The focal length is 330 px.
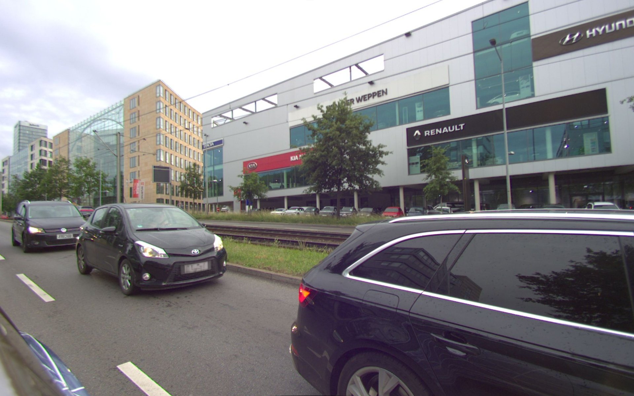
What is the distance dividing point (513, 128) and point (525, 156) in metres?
2.72

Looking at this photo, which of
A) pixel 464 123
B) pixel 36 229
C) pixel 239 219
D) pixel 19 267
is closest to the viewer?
pixel 19 267

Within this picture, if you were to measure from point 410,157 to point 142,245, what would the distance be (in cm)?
4114

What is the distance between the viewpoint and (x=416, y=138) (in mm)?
35718

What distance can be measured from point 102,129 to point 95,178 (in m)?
51.5

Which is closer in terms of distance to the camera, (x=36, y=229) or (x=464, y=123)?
(x=36, y=229)

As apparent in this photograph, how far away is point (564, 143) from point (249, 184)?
29.6 m

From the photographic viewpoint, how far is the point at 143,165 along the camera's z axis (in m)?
74.3

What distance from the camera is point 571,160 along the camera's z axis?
27391 millimetres

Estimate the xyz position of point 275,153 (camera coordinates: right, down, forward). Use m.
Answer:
(-5.45, -6.32, 49.41)

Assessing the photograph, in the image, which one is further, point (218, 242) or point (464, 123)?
point (464, 123)

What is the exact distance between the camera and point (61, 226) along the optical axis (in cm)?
1063

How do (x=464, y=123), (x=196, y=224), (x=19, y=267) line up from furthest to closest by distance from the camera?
(x=464, y=123), (x=19, y=267), (x=196, y=224)

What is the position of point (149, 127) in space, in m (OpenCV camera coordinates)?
(-36.25, -15.10, 73.38)

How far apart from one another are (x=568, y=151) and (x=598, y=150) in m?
1.90

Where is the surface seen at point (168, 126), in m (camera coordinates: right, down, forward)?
(-32.68, -15.60, 75.00)

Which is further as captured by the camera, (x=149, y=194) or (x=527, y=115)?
(x=149, y=194)

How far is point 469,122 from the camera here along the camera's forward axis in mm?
32345

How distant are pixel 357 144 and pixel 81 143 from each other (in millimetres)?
23426

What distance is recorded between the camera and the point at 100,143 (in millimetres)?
26635

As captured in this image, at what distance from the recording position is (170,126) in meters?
76.4

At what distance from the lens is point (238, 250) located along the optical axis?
9.54 meters

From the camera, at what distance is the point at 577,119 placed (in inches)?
1073
